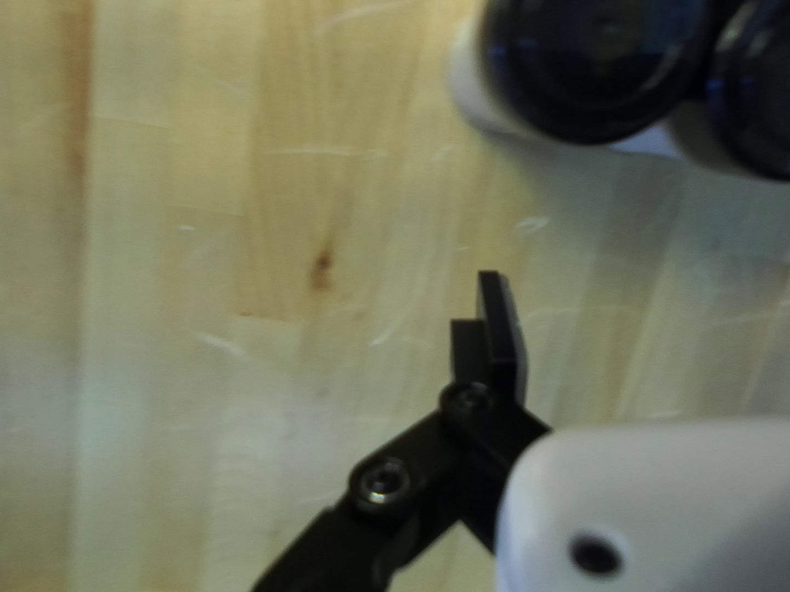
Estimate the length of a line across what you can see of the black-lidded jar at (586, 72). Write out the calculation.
True span ≈ 4.3 cm
Endpoints: (481, 72), (697, 72)
Apparent span = 697 - 481 = 216 px
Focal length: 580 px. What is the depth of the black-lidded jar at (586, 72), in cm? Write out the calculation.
Depth = focal length × true span / apparent span = 580 × 4.3 / 216 = 11.5 cm
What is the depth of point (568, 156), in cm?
22.7
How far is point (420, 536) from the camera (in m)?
0.107
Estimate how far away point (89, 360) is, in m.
0.236
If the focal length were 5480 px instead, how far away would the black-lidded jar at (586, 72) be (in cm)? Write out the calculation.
Depth = focal length × true span / apparent span = 5480 × 4.3 / 216 = 109.1 cm
